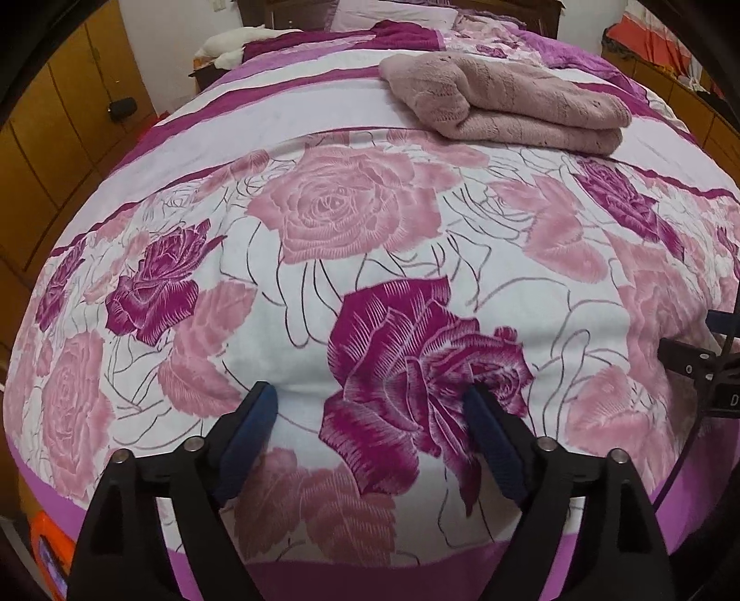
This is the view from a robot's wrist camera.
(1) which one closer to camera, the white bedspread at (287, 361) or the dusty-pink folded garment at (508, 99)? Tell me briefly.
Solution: The nearer one is the white bedspread.
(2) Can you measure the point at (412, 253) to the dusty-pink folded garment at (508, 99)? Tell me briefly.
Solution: Approximately 17.4 cm.
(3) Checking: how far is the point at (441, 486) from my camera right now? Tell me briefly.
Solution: It's about 8.3 cm away.
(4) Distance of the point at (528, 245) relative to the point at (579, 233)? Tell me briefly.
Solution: 4.5 cm or so.
